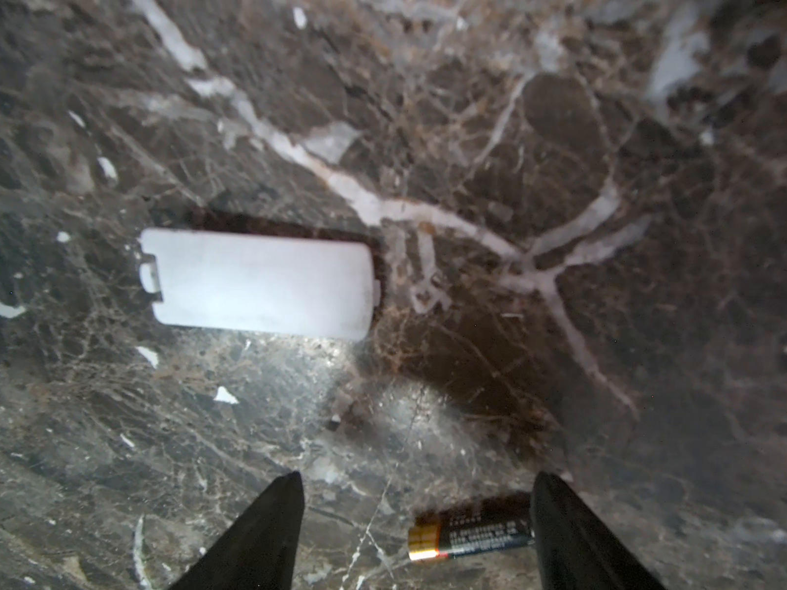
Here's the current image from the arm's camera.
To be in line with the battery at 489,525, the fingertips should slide 0.024 metres right.
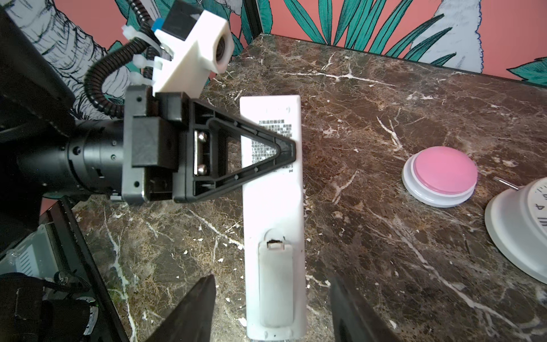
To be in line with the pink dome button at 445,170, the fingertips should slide 0.244 metres right.
